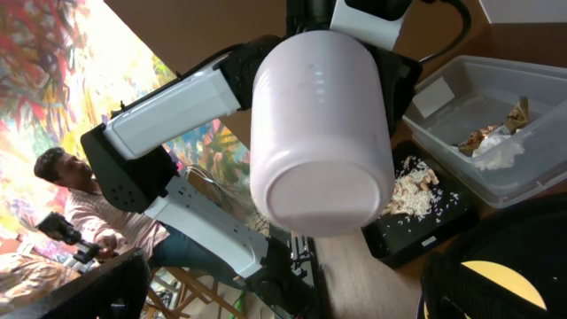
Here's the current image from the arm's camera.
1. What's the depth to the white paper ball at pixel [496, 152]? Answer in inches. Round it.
16
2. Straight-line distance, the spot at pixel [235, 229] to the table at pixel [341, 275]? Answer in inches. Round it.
10
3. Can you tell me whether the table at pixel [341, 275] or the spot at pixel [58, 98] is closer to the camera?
table at pixel [341, 275]
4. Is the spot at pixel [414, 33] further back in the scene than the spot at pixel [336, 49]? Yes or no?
yes
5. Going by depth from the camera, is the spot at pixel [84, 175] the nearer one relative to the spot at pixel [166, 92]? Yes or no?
no
